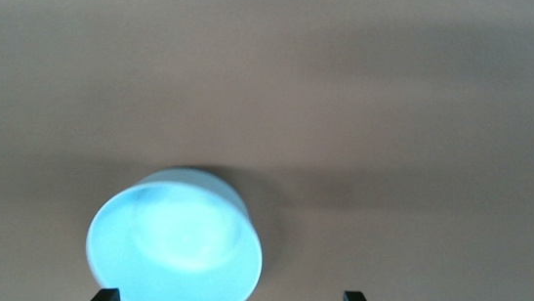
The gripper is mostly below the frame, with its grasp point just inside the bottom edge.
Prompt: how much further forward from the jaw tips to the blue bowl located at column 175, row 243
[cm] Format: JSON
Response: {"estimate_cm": 13.9}

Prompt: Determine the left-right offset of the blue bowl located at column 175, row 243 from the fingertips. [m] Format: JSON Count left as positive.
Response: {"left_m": 0.056}

